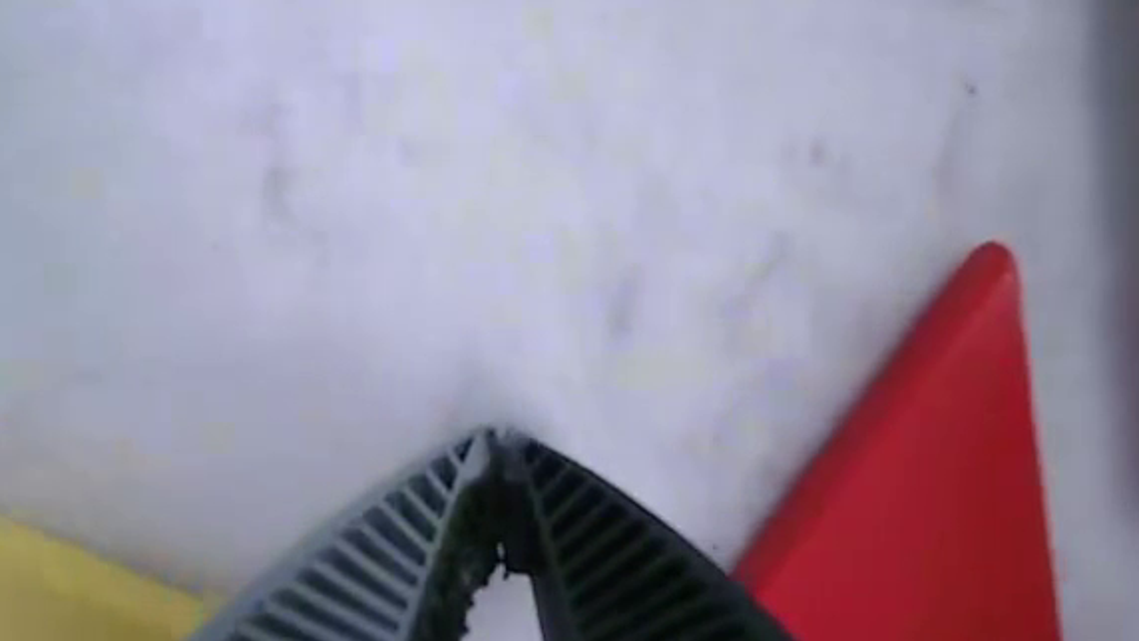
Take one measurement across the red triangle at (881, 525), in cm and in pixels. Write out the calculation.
True size ≈ 3.4 cm
Opposite edges: (757, 540), (1044, 506)
Size in the image = √((1044 − 757)² + (540 − 506)²) = 289 px
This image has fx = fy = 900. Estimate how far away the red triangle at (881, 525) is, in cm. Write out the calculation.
Depth = focal length × true size / size in the image = 900 × 3.4 / 289 = 10.6 cm
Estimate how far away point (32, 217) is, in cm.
10.9
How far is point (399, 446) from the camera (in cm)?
11.4
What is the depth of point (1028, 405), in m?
0.105
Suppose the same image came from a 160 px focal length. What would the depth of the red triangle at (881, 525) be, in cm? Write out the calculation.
Depth = focal length × true size / size in the image = 160 × 3.4 / 289 = 1.9 cm
